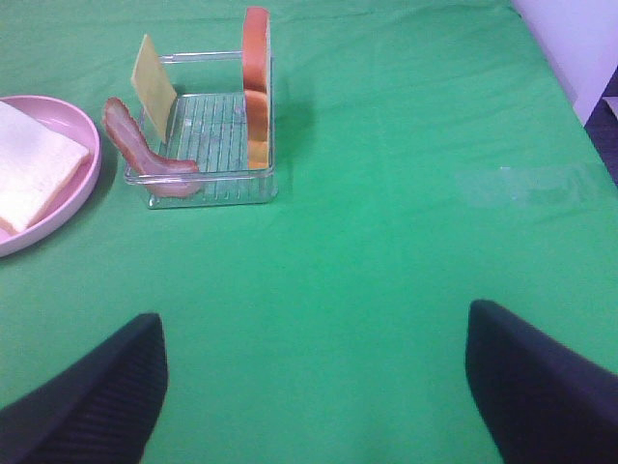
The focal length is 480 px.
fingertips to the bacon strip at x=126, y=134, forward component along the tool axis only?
32.8 cm.
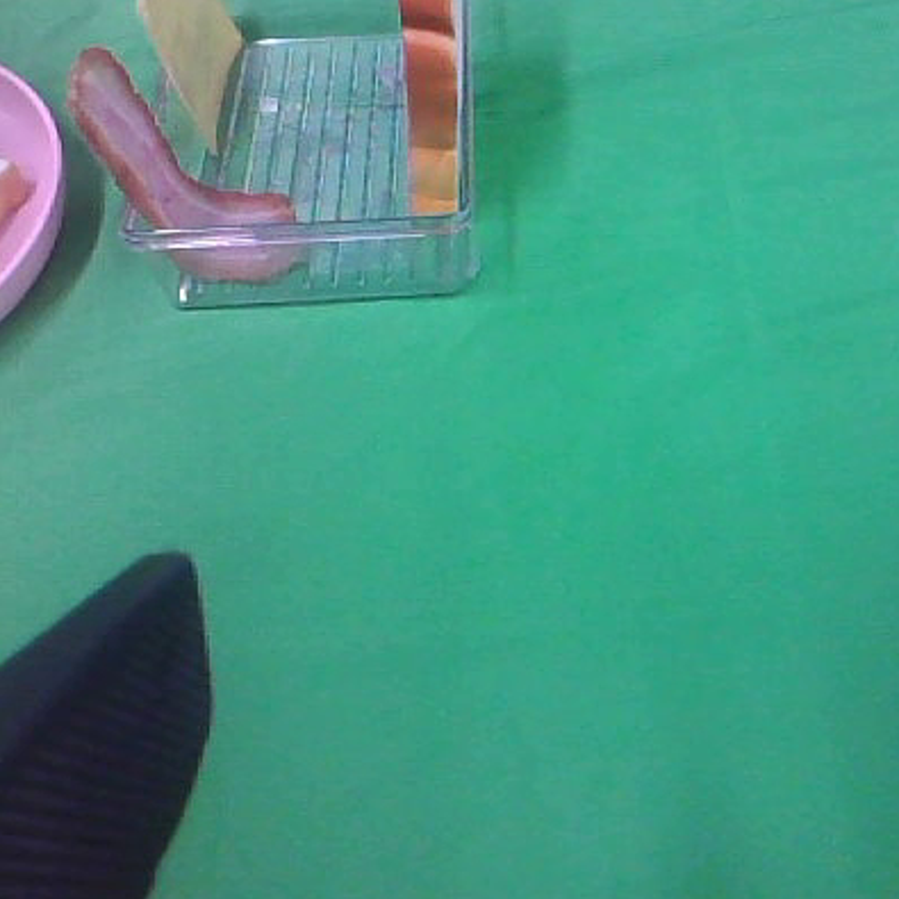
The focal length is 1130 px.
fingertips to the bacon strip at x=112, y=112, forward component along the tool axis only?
32.7 cm.
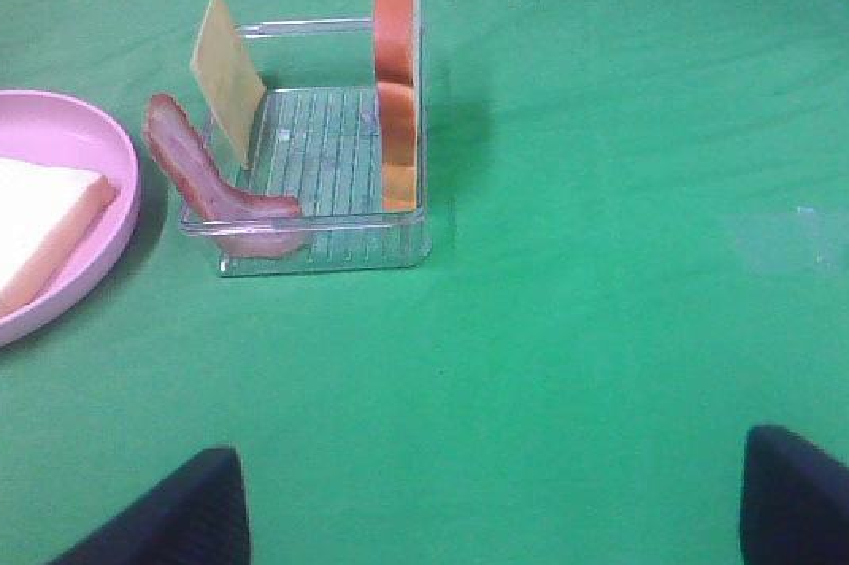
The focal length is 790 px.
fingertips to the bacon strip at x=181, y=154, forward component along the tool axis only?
32.8 cm.
